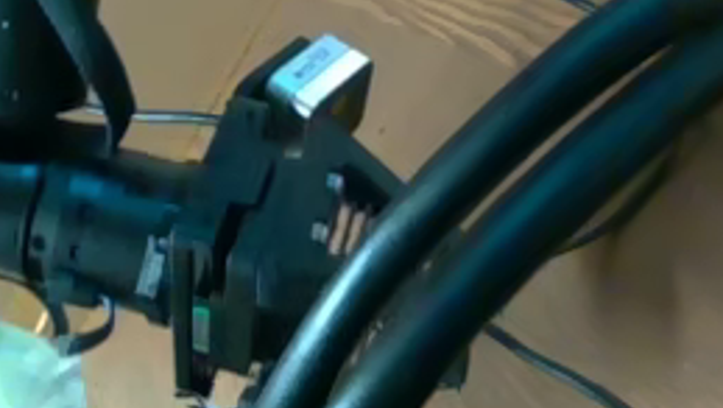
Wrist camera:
Q: How far away from the viewer does point x=15, y=384 sit? Spell it out.
A: ninety-nine centimetres
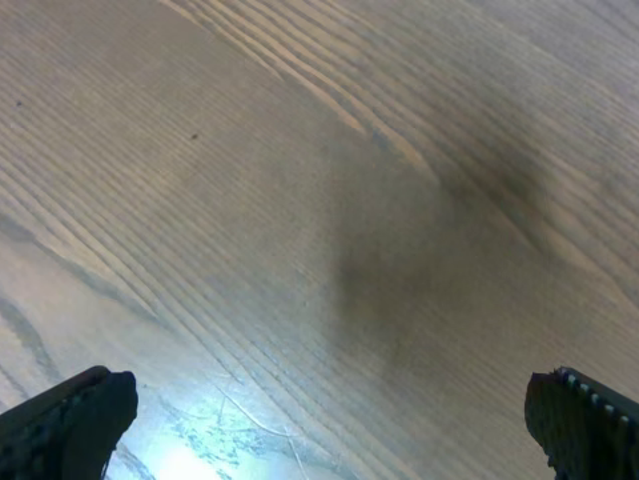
Q: How far away from the viewer does point x=60, y=394 sit? Spell it out.
A: eight centimetres
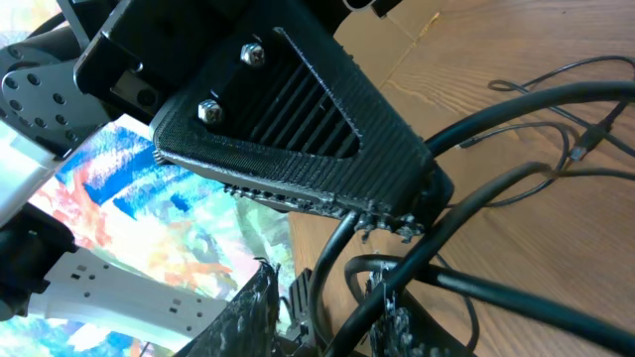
Q: How far away from the viewer does point x=92, y=201 sit? Spell it out.
A: ninety-two centimetres
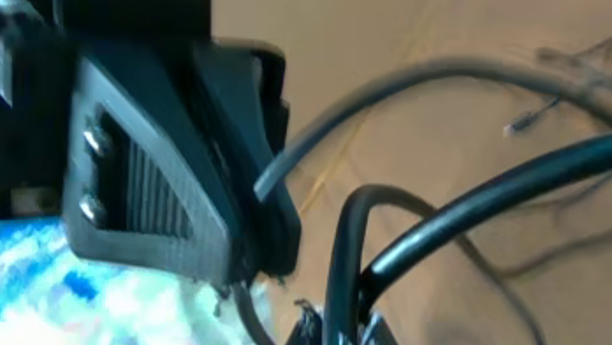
Q: How far away from the viewer does point x=197, y=69 sit? Spell it out.
A: seventeen centimetres
